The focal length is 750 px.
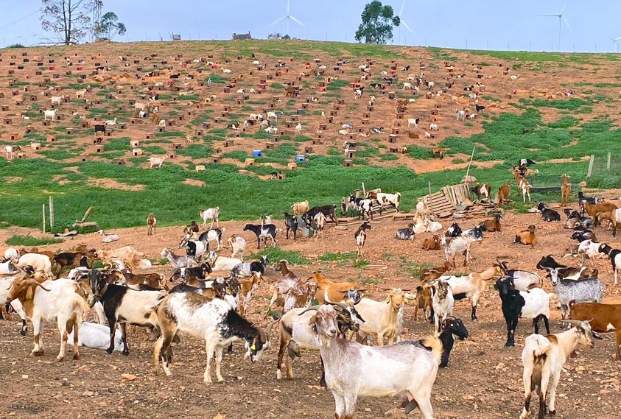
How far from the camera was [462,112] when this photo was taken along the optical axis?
204 feet

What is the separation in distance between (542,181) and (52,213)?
22.5 meters

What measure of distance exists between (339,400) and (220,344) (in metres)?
3.23

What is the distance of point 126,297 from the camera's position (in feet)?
41.9

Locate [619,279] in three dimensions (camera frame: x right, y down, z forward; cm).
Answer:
(806, 182, 1920)

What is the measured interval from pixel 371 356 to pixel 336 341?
0.49m

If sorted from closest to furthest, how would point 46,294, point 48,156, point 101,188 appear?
1. point 46,294
2. point 101,188
3. point 48,156

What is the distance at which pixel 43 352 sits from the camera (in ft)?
41.0

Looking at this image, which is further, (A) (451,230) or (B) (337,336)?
(A) (451,230)

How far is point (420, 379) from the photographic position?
9096 mm

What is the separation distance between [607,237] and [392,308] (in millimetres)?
14032

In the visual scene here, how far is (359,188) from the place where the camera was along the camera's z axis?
133ft

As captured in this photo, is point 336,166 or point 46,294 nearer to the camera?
point 46,294

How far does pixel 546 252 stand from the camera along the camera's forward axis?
22638 mm

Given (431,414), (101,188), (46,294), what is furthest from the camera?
(101,188)

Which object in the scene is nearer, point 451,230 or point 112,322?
point 112,322

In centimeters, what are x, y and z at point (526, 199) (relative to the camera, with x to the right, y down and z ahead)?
(937, -42, 3214)

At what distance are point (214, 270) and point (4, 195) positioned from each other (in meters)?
20.9

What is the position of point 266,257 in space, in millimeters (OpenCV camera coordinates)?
(-1313, 1425, 22187)

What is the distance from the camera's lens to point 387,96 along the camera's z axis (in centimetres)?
6706

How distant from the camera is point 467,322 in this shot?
51.9 feet

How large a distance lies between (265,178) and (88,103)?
2375 cm

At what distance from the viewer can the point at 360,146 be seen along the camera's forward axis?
53586mm
